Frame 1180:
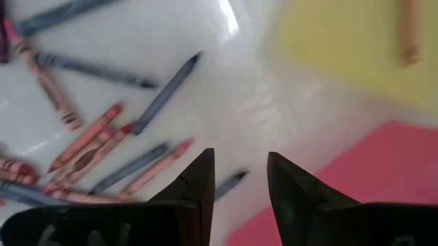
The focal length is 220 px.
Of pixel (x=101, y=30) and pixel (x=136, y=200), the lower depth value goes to pixel (x=101, y=30).
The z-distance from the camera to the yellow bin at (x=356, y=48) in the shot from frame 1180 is 18.8 cm.
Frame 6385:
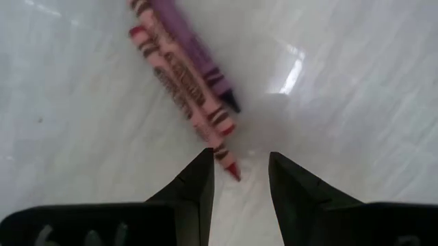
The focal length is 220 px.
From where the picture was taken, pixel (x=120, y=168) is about 12.5 cm away.
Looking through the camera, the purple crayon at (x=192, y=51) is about 10.4 cm away.
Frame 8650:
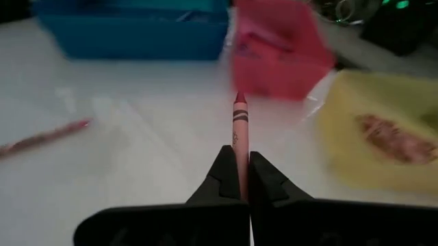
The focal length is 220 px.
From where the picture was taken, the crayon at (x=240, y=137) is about 10.0 cm away.
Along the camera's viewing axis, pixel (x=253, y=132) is 27.2 cm out.
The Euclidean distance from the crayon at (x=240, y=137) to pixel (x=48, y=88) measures 29.8 cm.
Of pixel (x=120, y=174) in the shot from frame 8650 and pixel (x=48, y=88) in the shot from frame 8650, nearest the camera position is pixel (x=120, y=174) in the shot from frame 8650.
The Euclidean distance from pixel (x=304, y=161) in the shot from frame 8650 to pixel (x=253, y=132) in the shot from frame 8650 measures 6.7 cm.
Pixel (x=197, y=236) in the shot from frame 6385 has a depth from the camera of 6.4 cm.
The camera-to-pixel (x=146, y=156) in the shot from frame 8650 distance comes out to 22.7 cm.
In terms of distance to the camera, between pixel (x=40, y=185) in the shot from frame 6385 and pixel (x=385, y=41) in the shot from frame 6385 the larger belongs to pixel (x=40, y=185) in the shot from frame 6385.
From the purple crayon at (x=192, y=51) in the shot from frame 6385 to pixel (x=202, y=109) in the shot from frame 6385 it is 2.8 cm.
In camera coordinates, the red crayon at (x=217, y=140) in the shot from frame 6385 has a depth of 11.2 cm.
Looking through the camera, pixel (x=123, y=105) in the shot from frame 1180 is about 18.3 cm away.
